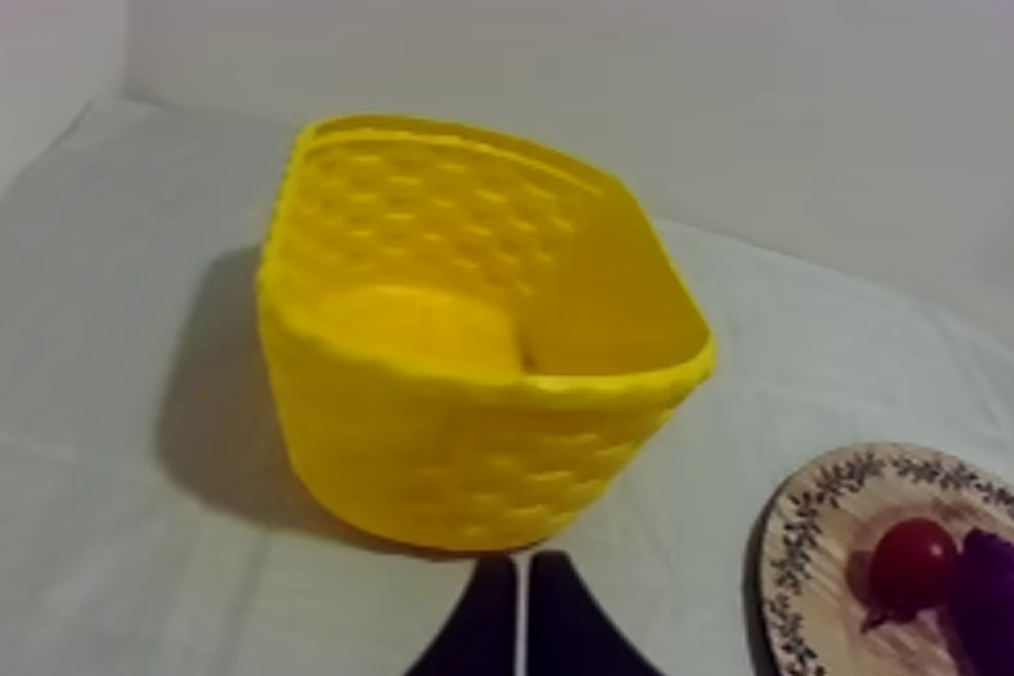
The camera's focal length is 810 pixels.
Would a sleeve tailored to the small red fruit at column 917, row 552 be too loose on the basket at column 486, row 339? No
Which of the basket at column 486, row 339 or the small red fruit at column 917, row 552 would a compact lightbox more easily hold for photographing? The small red fruit
